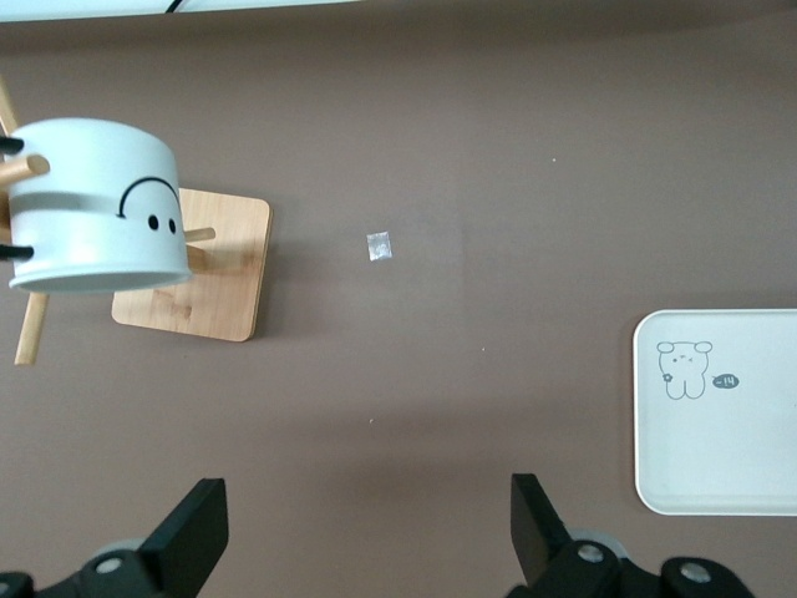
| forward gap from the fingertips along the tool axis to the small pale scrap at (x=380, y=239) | 38.8 centimeters. |
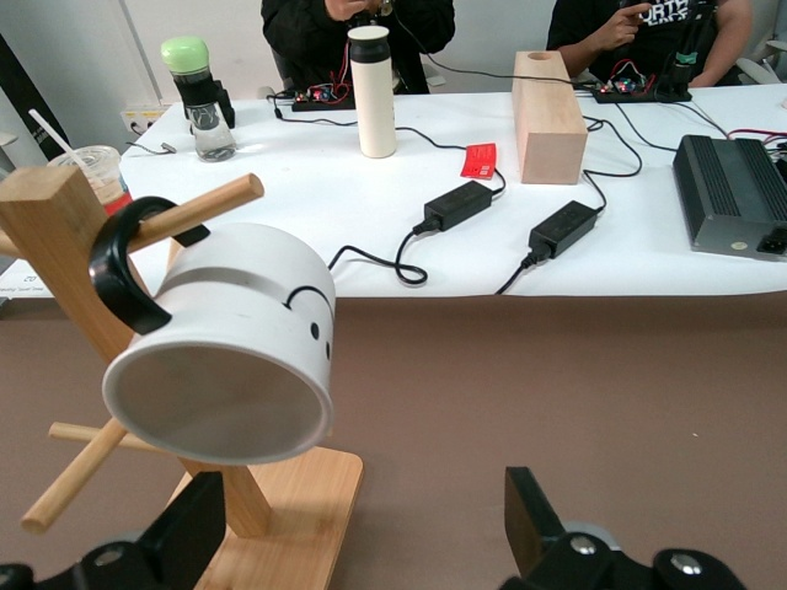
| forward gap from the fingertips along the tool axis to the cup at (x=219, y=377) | 5.1 centimeters. |
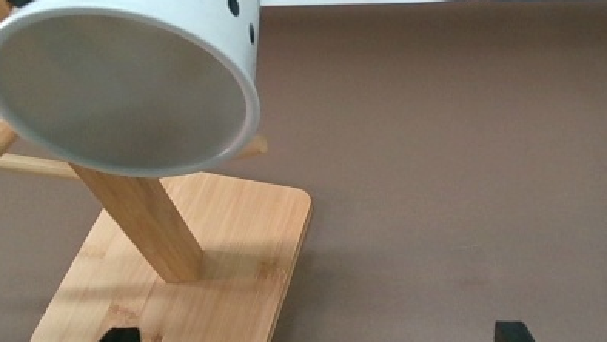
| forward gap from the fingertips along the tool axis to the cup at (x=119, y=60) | 5.8 centimeters. |
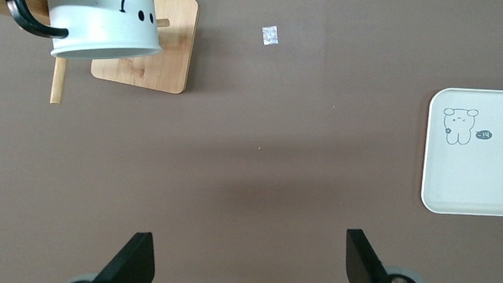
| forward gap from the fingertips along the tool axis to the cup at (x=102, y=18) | 12.0 centimeters. |
